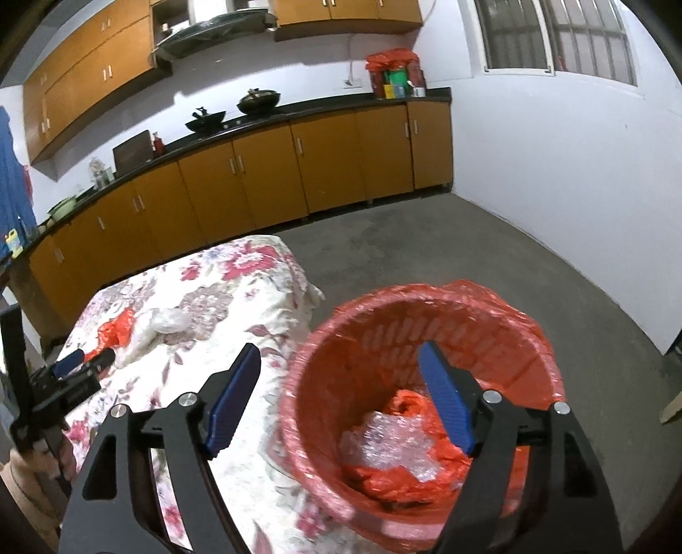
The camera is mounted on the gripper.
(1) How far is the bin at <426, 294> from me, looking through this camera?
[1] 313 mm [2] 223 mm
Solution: 1
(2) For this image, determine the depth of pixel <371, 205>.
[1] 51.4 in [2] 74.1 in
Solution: 2
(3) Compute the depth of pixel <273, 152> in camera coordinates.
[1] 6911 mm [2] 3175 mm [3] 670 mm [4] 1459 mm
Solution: 4
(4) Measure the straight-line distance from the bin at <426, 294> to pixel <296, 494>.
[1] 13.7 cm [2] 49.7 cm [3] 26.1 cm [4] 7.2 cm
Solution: 3
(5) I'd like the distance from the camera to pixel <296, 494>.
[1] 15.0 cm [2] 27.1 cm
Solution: 1
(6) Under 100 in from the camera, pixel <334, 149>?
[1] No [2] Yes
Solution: 2
